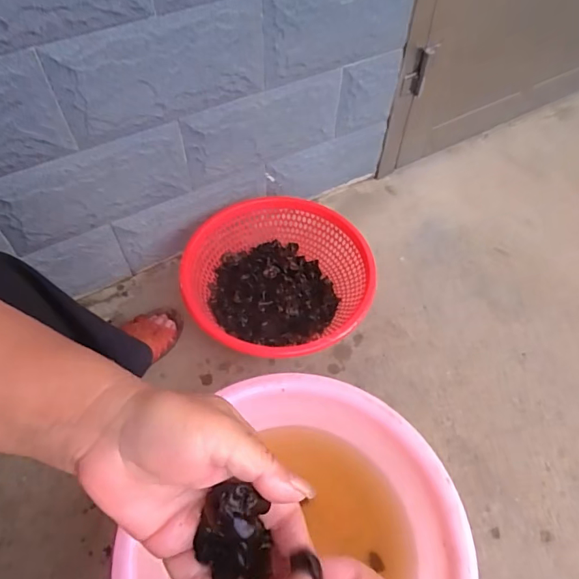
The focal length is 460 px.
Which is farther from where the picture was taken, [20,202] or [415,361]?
[415,361]

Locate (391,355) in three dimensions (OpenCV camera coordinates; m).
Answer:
(0.163, 0.105, 0.746)

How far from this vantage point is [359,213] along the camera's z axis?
923mm

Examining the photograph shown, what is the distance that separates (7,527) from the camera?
1.950 ft

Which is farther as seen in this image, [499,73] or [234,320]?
[499,73]

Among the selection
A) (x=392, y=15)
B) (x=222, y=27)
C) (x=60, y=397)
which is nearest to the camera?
(x=60, y=397)

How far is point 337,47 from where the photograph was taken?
0.665 m

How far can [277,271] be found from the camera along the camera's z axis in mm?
754

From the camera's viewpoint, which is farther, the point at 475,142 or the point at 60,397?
the point at 475,142

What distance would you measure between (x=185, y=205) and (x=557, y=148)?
31.87 inches

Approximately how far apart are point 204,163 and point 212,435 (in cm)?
56.4

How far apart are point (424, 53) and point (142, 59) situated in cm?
47.3

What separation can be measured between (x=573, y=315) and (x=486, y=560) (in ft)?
1.398

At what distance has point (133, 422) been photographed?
0.217 meters

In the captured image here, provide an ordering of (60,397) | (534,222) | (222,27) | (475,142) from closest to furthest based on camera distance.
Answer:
(60,397) < (222,27) < (534,222) < (475,142)

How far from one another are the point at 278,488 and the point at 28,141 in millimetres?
523

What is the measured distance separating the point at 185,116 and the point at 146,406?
0.509m

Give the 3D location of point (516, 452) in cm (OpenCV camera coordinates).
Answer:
(32.1, 23.1, 67.0)

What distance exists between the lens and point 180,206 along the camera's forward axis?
2.449 ft

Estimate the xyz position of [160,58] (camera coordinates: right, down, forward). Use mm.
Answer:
(-158, -283, 549)

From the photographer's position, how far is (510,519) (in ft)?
2.035

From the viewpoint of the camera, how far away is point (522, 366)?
29.33 inches

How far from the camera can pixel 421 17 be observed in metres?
0.696
